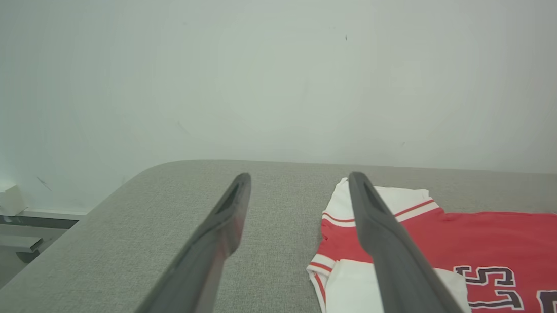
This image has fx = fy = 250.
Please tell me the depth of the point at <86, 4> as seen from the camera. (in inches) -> 23.3 in
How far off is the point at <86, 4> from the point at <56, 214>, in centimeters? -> 64.0 cm
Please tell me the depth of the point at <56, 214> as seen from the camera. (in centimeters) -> 80.8 cm
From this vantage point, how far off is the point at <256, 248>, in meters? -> 0.278 m
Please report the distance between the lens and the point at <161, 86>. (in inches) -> 25.3 in
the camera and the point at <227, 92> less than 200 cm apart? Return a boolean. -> true
